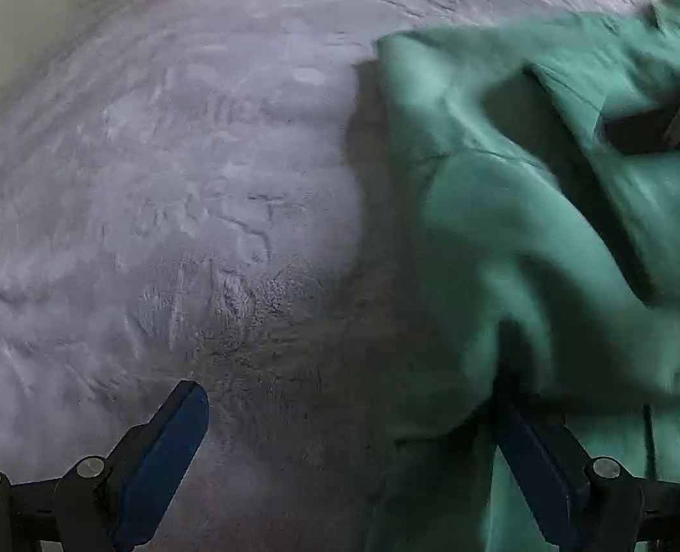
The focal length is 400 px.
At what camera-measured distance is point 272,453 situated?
0.119 meters

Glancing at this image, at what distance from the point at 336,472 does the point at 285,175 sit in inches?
4.97

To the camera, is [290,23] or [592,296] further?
[290,23]

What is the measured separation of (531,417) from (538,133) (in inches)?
4.61

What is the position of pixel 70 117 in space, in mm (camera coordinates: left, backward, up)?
(233, -264, 136)

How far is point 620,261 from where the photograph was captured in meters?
0.113

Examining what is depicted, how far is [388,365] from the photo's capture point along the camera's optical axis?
0.419ft

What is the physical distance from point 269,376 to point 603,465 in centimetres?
10.6

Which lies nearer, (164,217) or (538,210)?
(538,210)

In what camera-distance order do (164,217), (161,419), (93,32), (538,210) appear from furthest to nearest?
(93,32)
(164,217)
(538,210)
(161,419)

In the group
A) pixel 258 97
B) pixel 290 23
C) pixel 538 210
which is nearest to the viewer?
pixel 538 210

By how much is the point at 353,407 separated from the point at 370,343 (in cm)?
2.3

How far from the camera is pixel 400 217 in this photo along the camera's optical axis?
0.156 m

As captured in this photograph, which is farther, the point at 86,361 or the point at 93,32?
the point at 93,32

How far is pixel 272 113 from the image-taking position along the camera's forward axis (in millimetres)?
200

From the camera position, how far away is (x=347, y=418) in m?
0.121

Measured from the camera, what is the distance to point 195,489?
0.379 feet

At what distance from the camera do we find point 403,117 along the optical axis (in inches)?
6.45

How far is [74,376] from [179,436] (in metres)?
0.093

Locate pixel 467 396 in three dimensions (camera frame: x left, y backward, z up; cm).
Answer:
(-3.4, -10.1, -3.3)

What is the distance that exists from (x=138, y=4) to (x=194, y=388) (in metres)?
0.561

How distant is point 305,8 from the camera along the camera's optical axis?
0.261 meters

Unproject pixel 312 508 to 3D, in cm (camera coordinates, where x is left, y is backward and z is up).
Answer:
(0.9, -10.8, -7.2)
